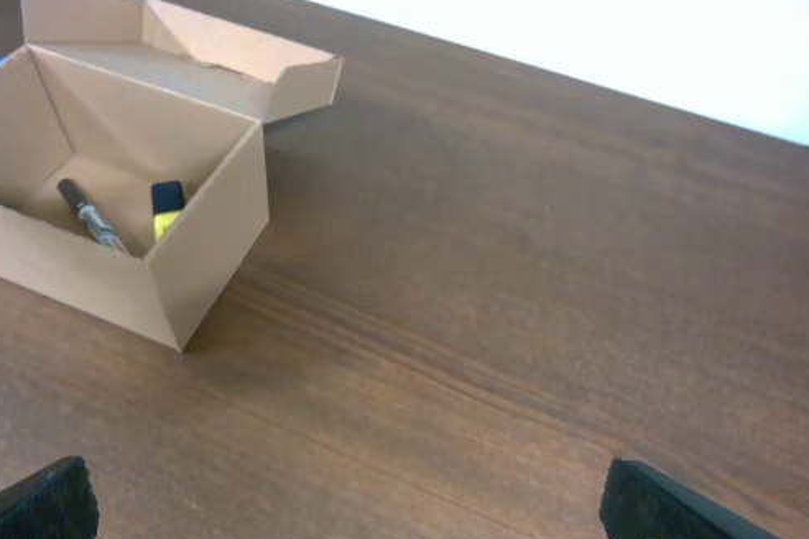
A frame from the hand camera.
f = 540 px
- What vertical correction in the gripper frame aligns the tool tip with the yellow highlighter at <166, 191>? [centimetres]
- You'd move 3.5 cm down.
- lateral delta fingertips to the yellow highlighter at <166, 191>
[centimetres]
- That's 15.2 cm to the left.
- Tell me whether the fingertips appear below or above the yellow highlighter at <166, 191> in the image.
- In the image, the fingertips are below the yellow highlighter at <166, 191>.
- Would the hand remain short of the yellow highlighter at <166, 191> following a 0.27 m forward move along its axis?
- Yes.
